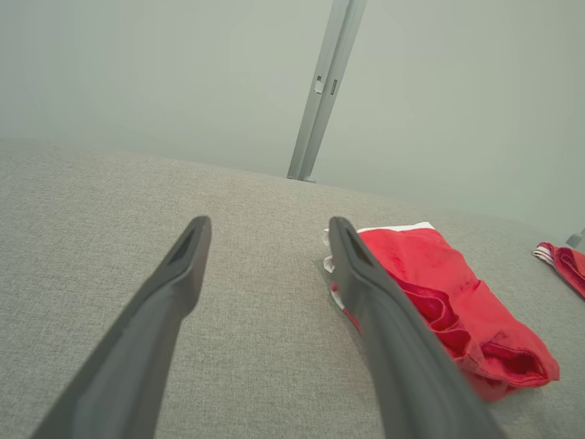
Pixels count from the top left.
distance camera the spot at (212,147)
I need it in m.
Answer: 0.755 meters
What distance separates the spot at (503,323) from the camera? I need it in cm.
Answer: 23.5 centimeters
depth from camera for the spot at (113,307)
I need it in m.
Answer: 0.213 meters
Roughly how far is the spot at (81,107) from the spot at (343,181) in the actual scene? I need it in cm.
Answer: 70.7 centimeters
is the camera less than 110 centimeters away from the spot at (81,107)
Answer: Yes
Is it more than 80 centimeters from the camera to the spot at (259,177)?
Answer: No
